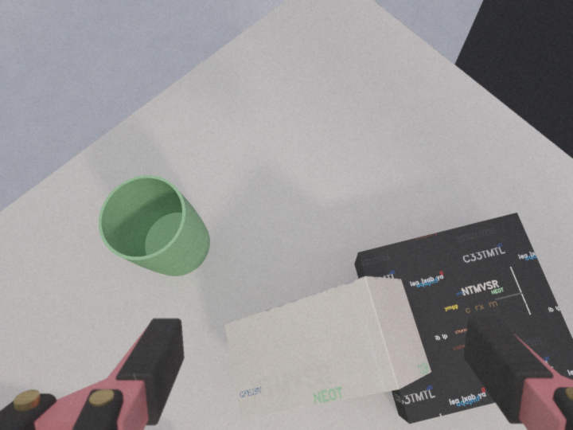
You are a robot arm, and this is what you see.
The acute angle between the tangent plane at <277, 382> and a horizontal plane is 30°.
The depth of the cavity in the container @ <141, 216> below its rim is 55 mm.
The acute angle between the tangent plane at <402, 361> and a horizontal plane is 60°.
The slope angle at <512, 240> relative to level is 0°.
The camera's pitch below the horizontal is 71°.
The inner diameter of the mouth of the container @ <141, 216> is 45 mm.
